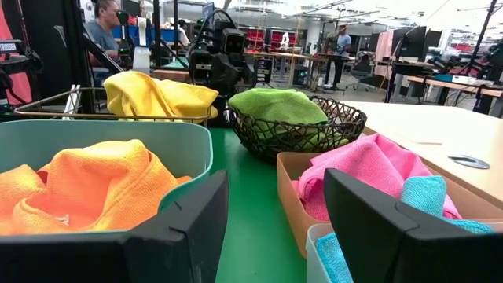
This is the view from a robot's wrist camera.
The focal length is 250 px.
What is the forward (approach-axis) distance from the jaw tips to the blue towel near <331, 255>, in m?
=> around 0.087 metres
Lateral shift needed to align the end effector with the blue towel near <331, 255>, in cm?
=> right: 6.4 centimetres
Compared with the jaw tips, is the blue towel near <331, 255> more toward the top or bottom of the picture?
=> bottom
